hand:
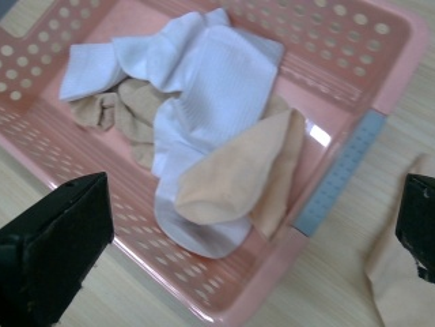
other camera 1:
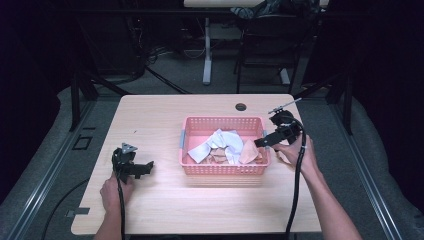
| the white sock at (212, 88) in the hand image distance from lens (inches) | 9.7 |
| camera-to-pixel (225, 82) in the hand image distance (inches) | 9.7 |
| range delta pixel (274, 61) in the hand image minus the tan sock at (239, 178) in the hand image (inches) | 1.7 |
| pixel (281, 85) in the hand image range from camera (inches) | 10.2 |
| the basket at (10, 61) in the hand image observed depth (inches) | 10.4 |
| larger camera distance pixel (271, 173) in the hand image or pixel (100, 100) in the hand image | pixel (100, 100) in the hand image |
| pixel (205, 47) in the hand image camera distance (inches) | 10.1 |
